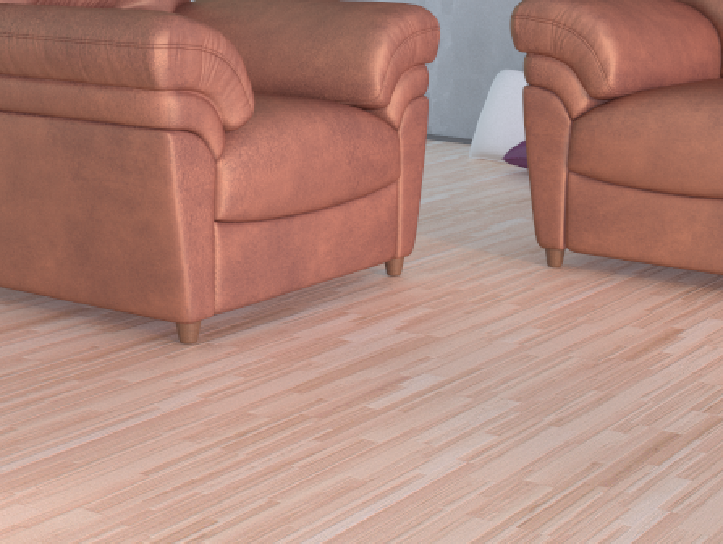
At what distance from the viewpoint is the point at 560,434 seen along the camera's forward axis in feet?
7.47

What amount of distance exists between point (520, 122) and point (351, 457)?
3.00 m

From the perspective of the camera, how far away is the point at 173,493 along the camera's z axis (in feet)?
6.69

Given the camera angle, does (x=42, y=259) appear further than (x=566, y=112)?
No

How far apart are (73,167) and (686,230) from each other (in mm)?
1351

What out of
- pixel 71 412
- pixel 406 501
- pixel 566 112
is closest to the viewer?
pixel 406 501

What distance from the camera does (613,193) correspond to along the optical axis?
3285mm

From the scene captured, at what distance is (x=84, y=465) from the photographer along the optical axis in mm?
2144

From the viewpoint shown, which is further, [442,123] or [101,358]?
[442,123]

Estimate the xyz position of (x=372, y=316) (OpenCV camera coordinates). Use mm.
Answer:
(25, 91, 2980)

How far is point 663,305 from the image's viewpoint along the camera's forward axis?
310cm

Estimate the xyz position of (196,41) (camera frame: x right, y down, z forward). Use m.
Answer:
(-0.30, -0.42, 2.60)

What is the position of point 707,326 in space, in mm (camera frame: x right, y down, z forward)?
(716, 113, 2928)

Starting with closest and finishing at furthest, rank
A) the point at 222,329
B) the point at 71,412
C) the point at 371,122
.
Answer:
the point at 71,412
the point at 222,329
the point at 371,122

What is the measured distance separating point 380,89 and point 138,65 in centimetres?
70

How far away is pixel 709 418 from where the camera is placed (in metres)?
2.36

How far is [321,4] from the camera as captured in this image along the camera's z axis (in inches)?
130

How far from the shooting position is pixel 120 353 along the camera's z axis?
2.70 metres

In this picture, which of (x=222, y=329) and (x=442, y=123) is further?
(x=442, y=123)

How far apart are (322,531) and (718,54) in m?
2.26

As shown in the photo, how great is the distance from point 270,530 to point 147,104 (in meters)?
0.97

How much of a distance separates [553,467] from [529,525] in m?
0.22

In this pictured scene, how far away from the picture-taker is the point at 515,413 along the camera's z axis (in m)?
2.38
